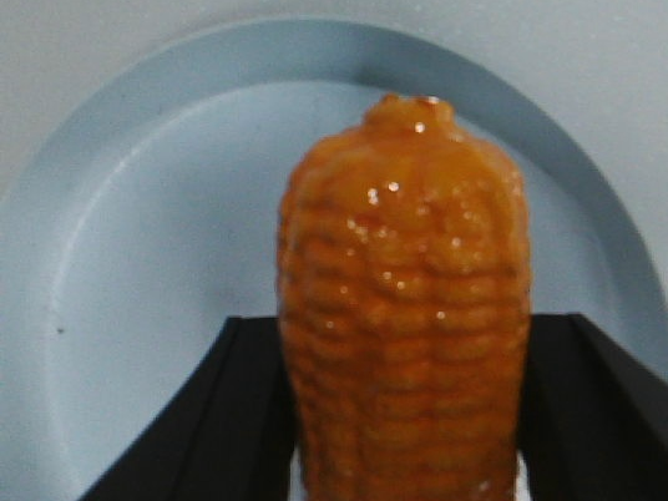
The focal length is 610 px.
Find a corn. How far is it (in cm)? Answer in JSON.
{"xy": [405, 279], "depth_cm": 8.4}
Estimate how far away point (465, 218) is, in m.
0.087
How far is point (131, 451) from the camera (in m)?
0.077
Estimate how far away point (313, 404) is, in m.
0.091
